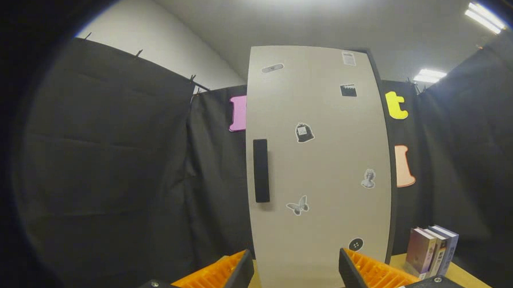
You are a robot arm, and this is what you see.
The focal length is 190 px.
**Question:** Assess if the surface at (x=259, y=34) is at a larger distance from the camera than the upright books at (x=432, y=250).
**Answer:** Yes

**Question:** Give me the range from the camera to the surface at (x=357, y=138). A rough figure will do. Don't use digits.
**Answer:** Thirty-six centimetres

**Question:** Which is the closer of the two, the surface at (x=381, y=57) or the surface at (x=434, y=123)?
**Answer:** The surface at (x=434, y=123)

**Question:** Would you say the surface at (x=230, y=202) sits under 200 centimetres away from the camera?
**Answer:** Yes

